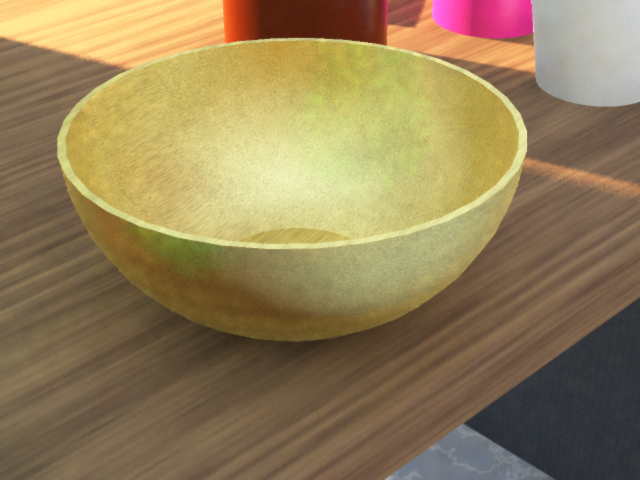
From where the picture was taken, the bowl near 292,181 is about 52.0 centimeters away.
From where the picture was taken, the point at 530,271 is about 48.4 centimeters away.
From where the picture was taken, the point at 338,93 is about 52.0 centimeters away.
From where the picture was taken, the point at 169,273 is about 39.0 centimeters away.
